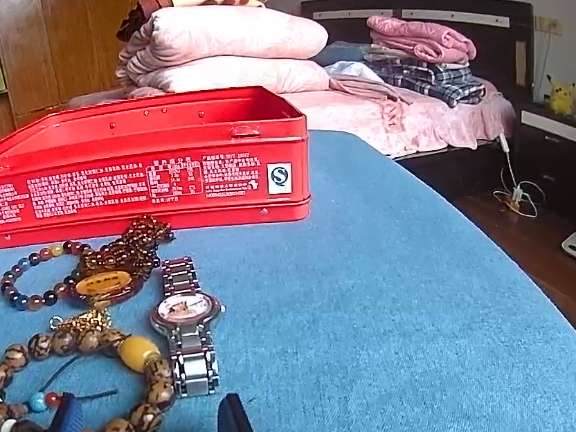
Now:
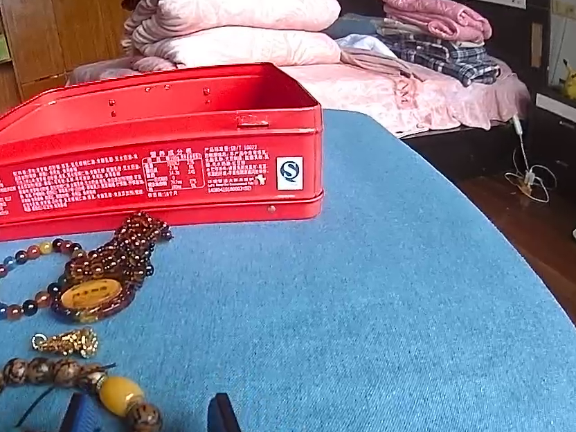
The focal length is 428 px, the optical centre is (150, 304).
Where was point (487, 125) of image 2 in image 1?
[474, 144]
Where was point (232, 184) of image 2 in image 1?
[227, 189]
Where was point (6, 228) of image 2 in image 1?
[18, 234]
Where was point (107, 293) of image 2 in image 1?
[118, 282]
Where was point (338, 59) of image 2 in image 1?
[327, 86]
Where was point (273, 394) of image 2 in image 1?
[273, 358]
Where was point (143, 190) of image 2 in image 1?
[147, 196]
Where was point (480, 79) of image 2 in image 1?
[465, 100]
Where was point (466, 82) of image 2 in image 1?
[452, 103]
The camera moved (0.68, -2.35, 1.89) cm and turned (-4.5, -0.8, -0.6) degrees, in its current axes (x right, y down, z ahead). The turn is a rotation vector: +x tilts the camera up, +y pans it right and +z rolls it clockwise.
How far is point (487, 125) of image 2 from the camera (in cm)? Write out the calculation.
In image 1: (474, 144)
Lens distortion: too large to triangulate
Estimated depth: about 124.7 cm
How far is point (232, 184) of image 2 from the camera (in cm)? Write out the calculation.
In image 1: (227, 189)
Lens distortion: small
Corrected for the turn = (227, 189) rotated by (4.5, 0.8, 0.6) degrees = (237, 153)
Disparity in y = 153 - 184 = -31 px
Pixels from centre = 153 - 304 = -151 px
Depth = (focal length * move down - pixels from centre * move ahead) / disparity = (428 * (-2.35) - (-151) * 1.89) / (-31) = (-1005.8 - (-285.39)) / (-31) = -720.41 / (-31) = 23.2 cm
